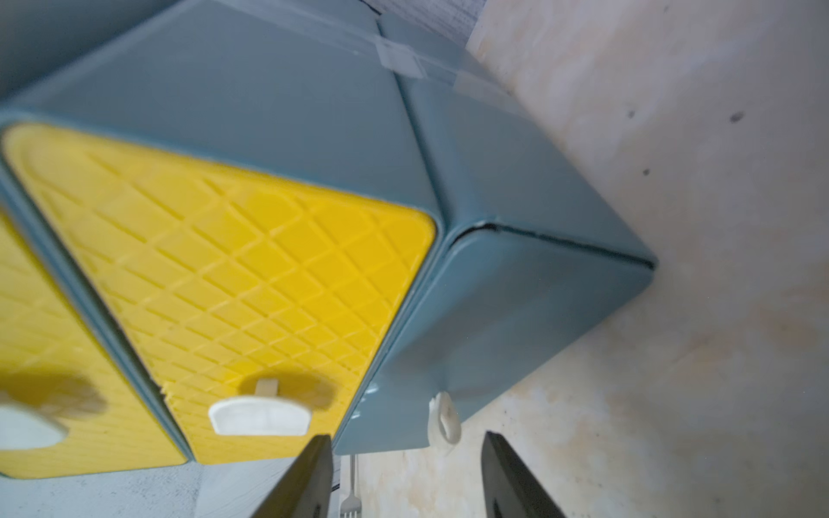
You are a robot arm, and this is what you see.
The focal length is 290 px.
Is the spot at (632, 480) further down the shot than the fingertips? Yes.
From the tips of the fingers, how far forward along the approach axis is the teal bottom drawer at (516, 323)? Looks like 1.9 cm.
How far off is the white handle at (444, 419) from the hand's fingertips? I'd put it at 3.1 cm.
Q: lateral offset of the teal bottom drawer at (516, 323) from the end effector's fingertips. Estimate: 3.6 cm right.
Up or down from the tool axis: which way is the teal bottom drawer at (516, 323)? Move the gripper up.
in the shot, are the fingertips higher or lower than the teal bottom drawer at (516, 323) In the shot, the fingertips appear lower than the teal bottom drawer at (516, 323).
